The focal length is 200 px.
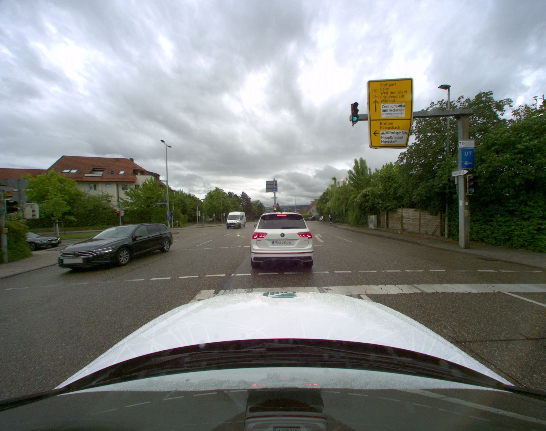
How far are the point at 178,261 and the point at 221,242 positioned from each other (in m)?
5.01

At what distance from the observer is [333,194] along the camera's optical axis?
40.6 m

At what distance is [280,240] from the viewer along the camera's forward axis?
542 cm

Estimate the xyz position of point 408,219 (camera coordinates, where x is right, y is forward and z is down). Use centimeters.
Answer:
(1019, 1586, 39)

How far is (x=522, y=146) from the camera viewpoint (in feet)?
23.8

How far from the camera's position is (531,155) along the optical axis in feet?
23.6

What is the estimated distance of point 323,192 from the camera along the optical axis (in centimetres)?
4814

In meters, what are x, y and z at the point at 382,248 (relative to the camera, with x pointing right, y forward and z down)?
(4.82, 9.33, 1.55)

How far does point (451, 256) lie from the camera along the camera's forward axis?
25.1 ft

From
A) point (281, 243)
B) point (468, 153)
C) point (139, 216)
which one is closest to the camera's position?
point (281, 243)

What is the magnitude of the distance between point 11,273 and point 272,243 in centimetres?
911

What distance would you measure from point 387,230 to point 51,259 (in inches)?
870

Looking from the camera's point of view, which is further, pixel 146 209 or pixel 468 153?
pixel 146 209

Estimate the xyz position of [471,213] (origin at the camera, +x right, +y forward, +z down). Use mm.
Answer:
(10140, 10660, -66)

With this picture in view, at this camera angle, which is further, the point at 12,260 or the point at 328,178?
the point at 328,178

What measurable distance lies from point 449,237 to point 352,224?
1474 cm

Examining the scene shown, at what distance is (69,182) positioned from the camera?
33.1 metres

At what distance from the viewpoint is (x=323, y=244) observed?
10.8m

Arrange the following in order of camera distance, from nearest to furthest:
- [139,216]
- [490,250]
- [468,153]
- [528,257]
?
[528,257]
[490,250]
[468,153]
[139,216]

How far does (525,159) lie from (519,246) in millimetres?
3583

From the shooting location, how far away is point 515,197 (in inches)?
335

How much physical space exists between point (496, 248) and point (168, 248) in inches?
596
